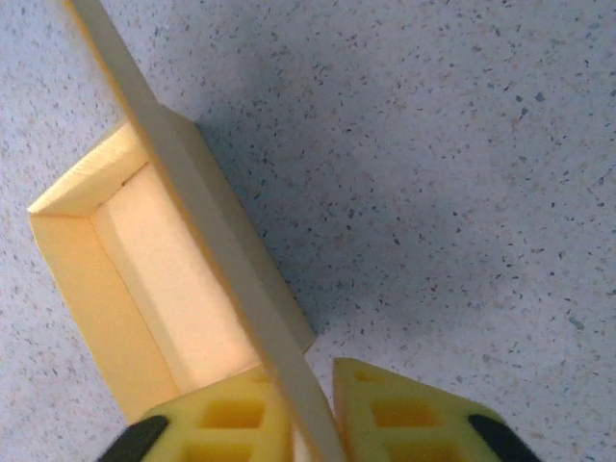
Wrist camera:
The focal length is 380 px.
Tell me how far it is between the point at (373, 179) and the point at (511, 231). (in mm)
73 millimetres
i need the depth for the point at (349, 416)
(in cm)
6.5 centimetres
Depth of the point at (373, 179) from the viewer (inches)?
7.9 inches
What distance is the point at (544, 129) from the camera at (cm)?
17.8 centimetres
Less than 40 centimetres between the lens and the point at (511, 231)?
Yes
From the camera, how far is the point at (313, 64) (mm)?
208 millimetres
